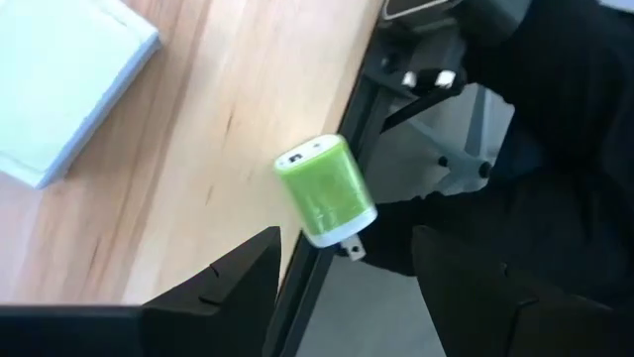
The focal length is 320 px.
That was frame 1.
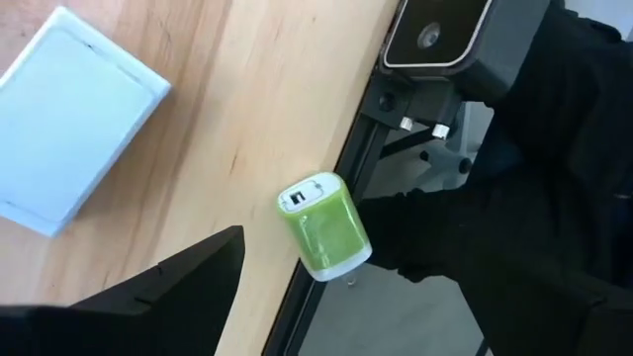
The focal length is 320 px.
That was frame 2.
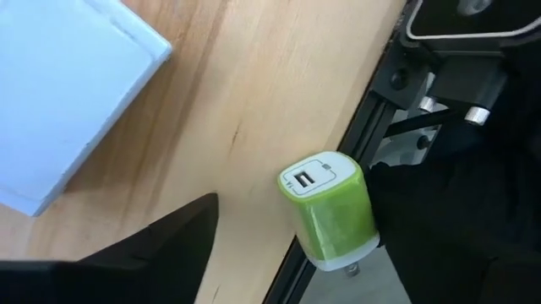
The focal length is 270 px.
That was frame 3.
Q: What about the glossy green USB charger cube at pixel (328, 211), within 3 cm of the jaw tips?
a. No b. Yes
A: b. Yes
